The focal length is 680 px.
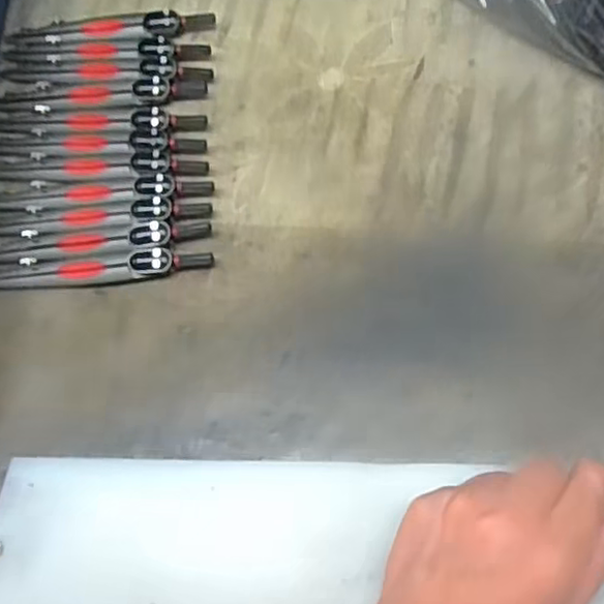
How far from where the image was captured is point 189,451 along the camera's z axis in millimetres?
332

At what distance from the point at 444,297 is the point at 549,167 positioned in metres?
0.10

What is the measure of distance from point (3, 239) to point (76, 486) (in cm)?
14.7

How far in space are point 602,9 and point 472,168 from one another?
0.335 ft

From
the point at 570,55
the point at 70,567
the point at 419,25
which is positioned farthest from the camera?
the point at 419,25

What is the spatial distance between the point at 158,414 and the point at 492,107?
25.0cm

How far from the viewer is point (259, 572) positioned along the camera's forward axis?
0.30 m

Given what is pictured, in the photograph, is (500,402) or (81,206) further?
(81,206)

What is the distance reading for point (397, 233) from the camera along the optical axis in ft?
1.20

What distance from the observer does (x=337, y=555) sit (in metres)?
0.29

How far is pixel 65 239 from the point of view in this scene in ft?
1.26

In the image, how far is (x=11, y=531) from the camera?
0.33 m

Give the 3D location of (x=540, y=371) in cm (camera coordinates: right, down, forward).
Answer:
(11.8, 3.5, 32.3)

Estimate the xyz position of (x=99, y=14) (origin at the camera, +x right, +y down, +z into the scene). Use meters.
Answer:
(-0.125, -0.179, 0.449)

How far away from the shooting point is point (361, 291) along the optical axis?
1.169 ft

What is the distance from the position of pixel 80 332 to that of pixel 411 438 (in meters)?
0.18

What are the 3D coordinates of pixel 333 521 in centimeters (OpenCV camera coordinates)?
(1.4, 9.9, 30.1)

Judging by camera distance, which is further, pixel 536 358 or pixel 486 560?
pixel 536 358

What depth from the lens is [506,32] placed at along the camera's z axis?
0.41 m

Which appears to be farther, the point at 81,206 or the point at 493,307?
the point at 81,206

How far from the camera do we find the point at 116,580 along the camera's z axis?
305 mm

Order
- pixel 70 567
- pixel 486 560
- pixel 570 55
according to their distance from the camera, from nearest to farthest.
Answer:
pixel 486 560
pixel 70 567
pixel 570 55

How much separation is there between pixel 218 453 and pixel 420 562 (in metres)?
0.12
